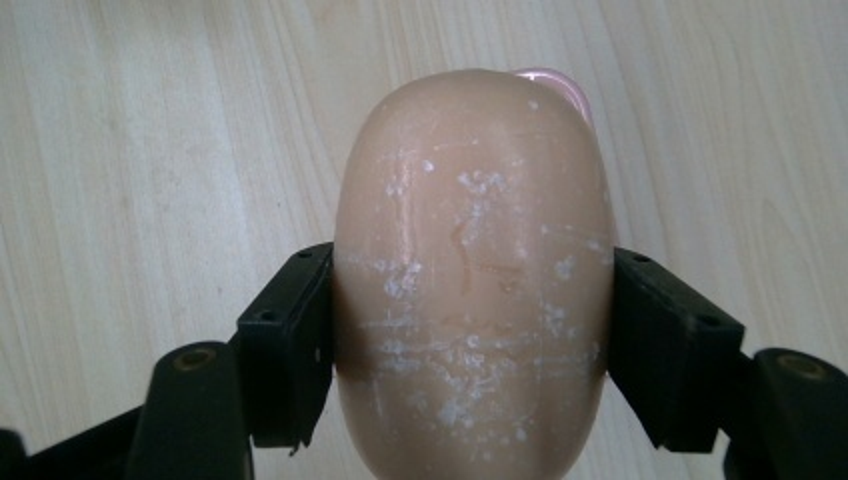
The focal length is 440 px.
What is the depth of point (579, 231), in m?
0.07
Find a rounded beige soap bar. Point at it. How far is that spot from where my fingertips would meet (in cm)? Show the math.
Where the fingertips would meet: at (457, 265), depth ≈ 11.2 cm
Rounded beige soap bar: at (473, 271), depth ≈ 7.0 cm
Ahead = object depth − fingertip depth = 7.0 − 11.2 = -4.2 cm
Right of the fingertips ≈ -0.1 cm
Down from the fingertips ≈ -0.2 cm
Distance = √(ahead² + right² + down²) = √((-4.2)² + (-0.1)² + (-0.2)²) = 4.2 cm
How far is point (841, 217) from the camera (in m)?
0.20
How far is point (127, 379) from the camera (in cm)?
18.9
